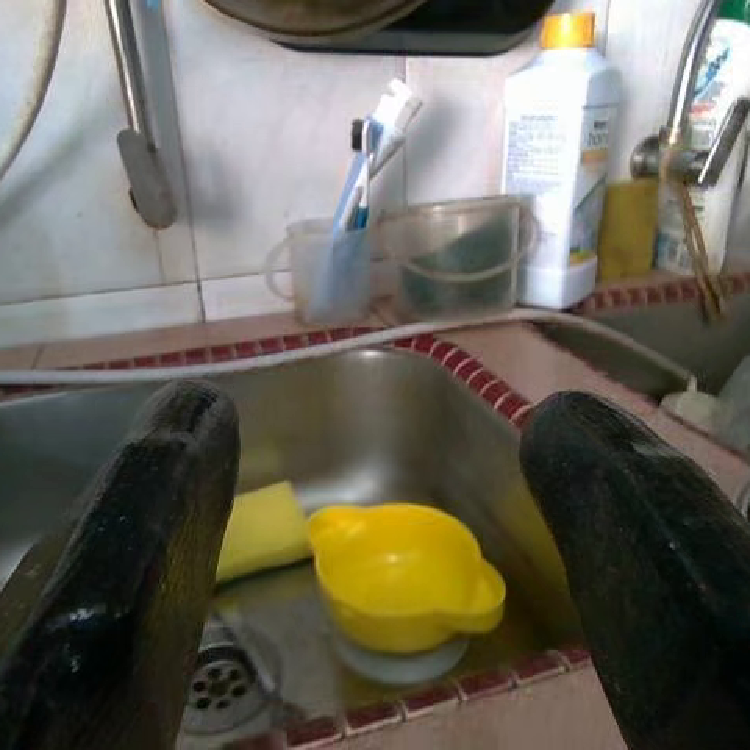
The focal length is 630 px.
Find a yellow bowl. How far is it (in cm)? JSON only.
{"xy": [403, 574], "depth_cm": 42.8}
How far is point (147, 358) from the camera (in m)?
0.481
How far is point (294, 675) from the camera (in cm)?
40.2
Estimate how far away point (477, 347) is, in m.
0.472
